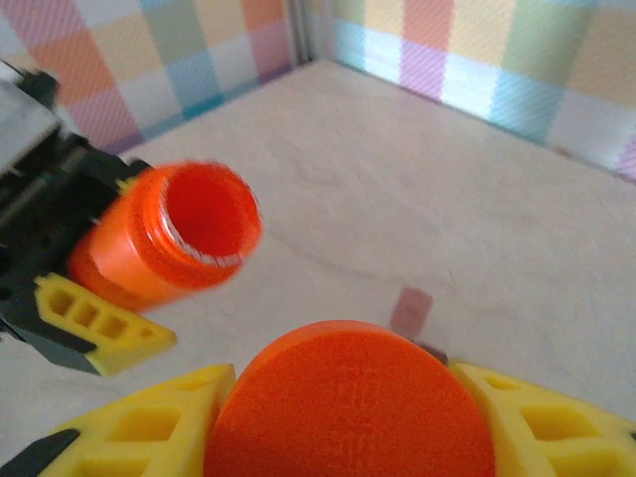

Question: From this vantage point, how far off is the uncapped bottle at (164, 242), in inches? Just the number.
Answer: 5.2

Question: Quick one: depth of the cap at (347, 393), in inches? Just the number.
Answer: 2.6

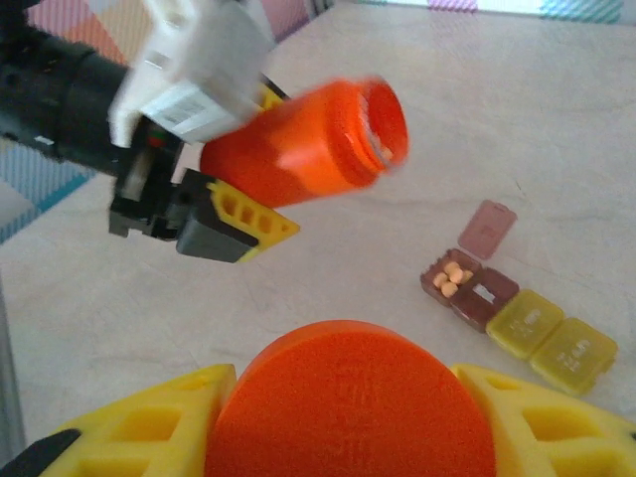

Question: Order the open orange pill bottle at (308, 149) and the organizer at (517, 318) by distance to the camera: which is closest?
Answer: open orange pill bottle

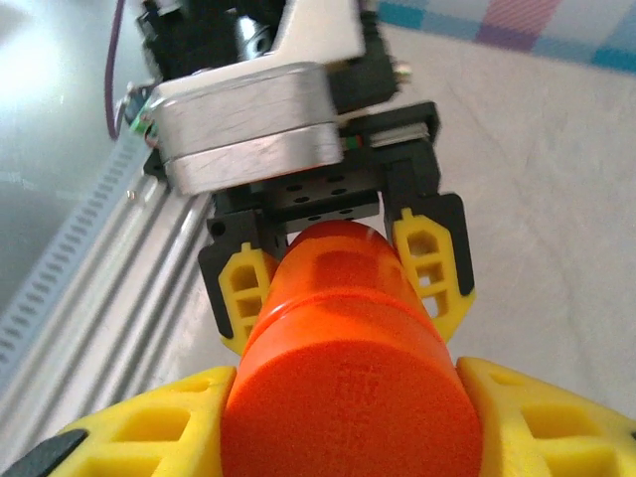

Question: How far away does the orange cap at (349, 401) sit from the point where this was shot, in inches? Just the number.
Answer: 2.4

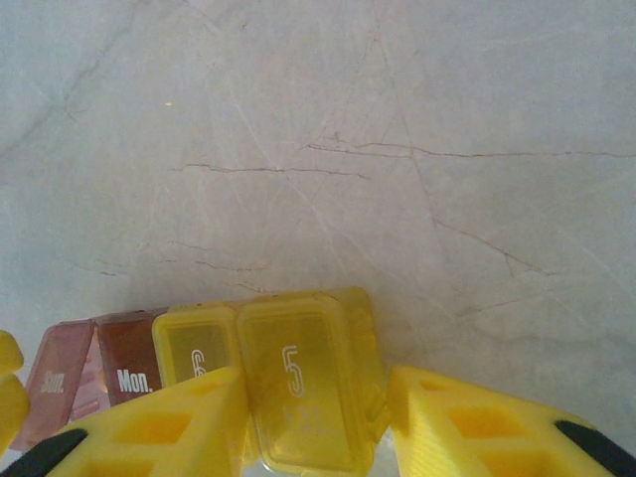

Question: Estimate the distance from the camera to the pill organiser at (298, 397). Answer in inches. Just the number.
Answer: 3.4

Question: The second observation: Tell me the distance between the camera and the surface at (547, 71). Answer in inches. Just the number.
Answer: 16.2

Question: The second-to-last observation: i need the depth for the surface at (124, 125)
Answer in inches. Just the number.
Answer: 18.1

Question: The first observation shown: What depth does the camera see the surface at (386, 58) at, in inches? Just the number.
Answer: 26.4

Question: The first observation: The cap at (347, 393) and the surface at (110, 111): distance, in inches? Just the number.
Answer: 28.8

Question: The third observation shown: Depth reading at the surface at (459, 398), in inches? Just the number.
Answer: 2.5

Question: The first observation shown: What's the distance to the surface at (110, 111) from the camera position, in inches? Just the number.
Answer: 26.0

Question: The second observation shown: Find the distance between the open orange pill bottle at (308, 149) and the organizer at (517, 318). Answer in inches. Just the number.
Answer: 6.7

